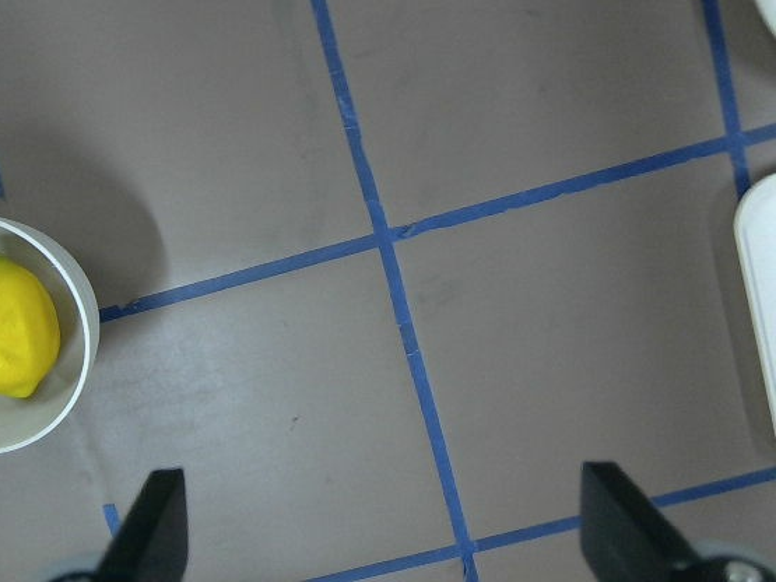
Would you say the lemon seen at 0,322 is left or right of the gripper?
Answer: Left.
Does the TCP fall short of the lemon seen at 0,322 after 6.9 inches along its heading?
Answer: Yep.
